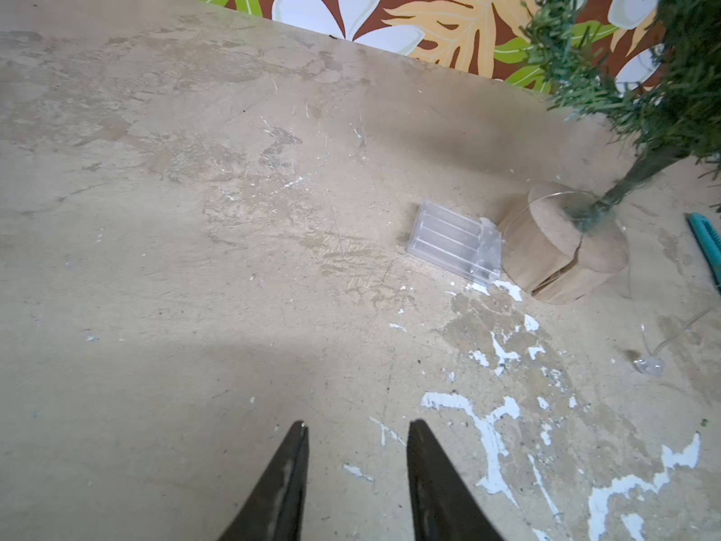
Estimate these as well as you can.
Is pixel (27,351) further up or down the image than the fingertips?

up

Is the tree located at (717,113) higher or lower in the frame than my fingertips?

higher

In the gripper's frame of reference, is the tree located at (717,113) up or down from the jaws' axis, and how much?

up by 0.084 m

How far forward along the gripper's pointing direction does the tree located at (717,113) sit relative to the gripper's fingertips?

0.117 m

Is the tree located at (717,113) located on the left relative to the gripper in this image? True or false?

false

